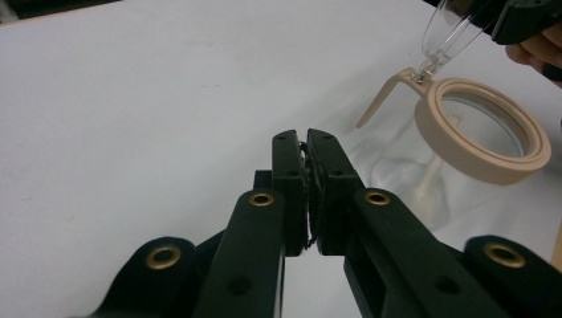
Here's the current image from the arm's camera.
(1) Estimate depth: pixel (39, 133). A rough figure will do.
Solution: 22 centimetres.
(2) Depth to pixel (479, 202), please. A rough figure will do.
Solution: 27 centimetres.
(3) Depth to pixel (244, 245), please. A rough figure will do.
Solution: 6 centimetres.
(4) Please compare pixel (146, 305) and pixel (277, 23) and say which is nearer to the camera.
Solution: Pixel (146, 305).
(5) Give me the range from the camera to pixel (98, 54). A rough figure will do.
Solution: 28 centimetres.
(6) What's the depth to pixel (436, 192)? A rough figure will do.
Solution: 26 centimetres.
